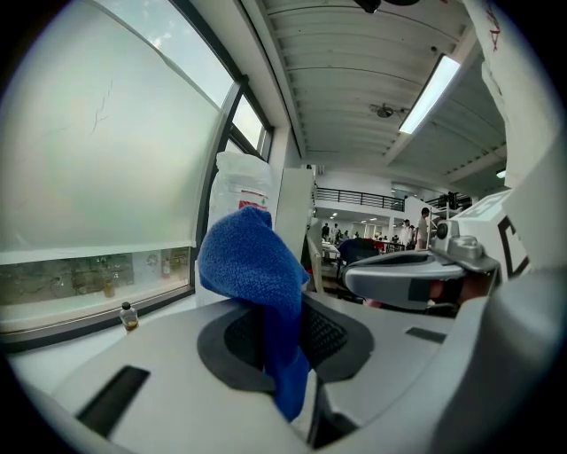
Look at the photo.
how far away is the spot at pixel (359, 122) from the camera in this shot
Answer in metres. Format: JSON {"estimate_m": 1.69}
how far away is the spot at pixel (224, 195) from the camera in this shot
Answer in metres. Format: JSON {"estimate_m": 0.50}
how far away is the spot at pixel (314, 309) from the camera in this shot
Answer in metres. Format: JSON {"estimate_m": 0.07}
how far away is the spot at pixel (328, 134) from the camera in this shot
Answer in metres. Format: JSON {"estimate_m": 2.20}
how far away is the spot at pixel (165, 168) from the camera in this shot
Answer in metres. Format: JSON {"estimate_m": 0.65}
